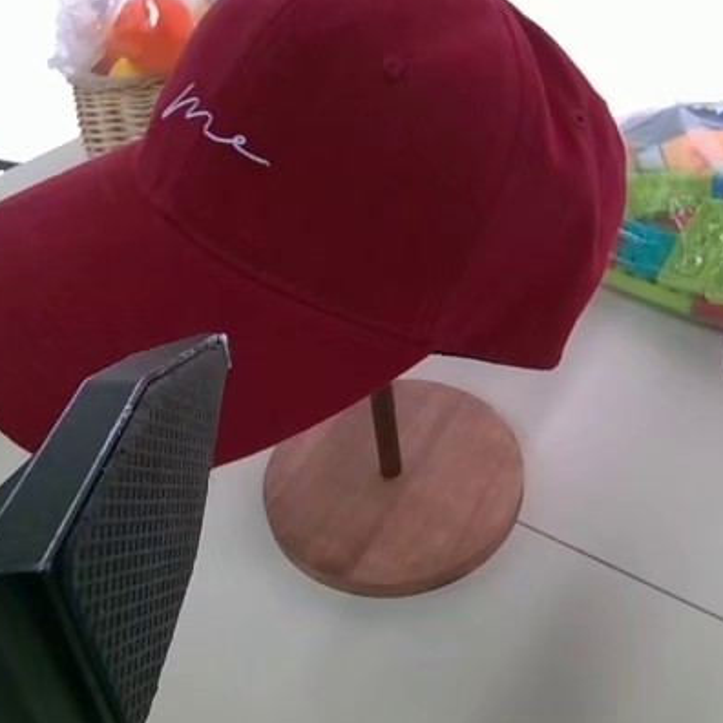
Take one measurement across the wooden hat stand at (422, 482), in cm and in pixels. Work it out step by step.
Actual size ~ 14.2 cm
Edges: (289, 556), (511, 433)
Apparent size = sqrt((511 - 289)**2 + (556 - 433)**2) = 254 px
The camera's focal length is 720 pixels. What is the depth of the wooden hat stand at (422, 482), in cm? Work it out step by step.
Depth = focal length * actual size / apparent size = 720 * 14.2 / 254 = 40.3 cm
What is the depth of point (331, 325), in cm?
21.9
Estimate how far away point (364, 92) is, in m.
0.21
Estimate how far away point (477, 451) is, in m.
0.41
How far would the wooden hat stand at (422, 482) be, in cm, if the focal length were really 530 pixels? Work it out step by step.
Depth = focal length * actual size / apparent size = 530 * 14.2 / 254 = 29.6 cm
